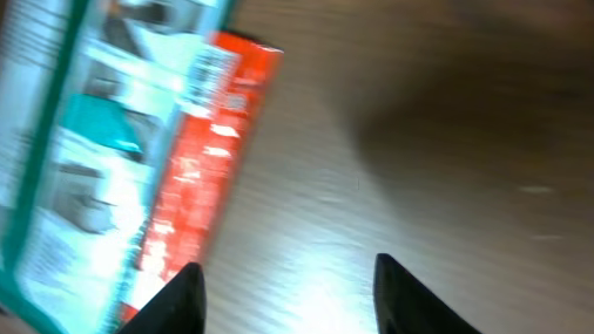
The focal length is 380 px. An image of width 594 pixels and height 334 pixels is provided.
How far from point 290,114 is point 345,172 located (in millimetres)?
36

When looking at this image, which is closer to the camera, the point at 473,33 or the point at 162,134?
the point at 473,33

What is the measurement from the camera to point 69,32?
183 millimetres

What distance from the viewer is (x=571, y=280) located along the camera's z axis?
0.465ft

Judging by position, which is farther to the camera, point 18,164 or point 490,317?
point 18,164

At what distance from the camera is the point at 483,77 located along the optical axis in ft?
0.475

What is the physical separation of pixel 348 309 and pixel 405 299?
0.103m

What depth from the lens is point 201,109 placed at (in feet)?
0.568

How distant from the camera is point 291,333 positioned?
0.178m

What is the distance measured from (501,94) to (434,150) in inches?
1.23

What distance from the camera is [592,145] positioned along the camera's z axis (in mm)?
136

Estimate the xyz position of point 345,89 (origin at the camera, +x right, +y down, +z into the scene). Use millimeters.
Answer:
(20, -33, 161)

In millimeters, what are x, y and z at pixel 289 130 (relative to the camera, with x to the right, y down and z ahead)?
(-4, -16, 170)

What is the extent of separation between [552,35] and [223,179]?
142 millimetres

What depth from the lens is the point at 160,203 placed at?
18.3 cm

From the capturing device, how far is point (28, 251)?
20.7 cm

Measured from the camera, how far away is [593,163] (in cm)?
13.7

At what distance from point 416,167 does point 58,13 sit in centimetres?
19.0

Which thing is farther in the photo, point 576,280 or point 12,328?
point 12,328

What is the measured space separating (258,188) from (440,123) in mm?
83

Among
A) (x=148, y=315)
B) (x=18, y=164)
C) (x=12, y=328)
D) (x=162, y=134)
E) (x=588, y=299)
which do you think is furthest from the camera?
(x=12, y=328)

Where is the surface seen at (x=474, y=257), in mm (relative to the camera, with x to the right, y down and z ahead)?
(69, 35, 151)

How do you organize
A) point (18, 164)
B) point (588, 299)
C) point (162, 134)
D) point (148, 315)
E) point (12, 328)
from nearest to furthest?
point (148, 315)
point (588, 299)
point (162, 134)
point (18, 164)
point (12, 328)
